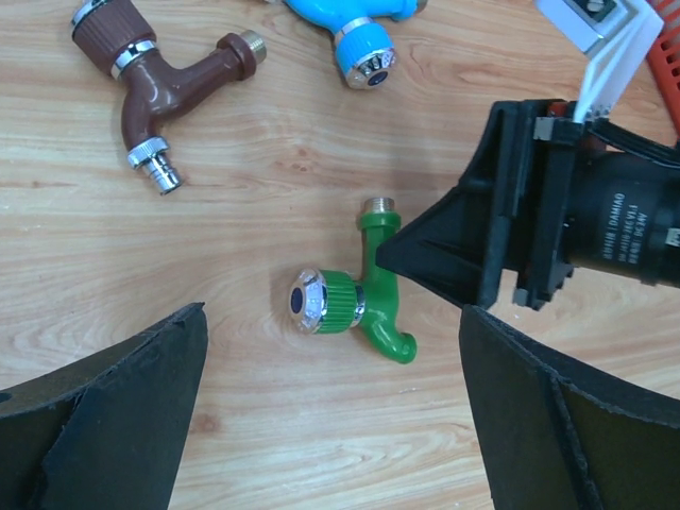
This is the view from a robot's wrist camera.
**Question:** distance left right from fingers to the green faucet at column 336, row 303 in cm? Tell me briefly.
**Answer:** It's 0.1 cm right.

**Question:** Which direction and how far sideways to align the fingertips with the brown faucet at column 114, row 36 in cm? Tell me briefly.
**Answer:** Just about 11.5 cm left.

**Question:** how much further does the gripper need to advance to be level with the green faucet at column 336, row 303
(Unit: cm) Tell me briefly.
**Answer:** About 6.2 cm.

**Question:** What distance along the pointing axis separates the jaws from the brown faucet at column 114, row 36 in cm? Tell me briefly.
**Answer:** 15.9 cm ahead.

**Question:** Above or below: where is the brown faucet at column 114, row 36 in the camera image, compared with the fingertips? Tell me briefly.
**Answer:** In the camera image, the brown faucet at column 114, row 36 is above the fingertips.

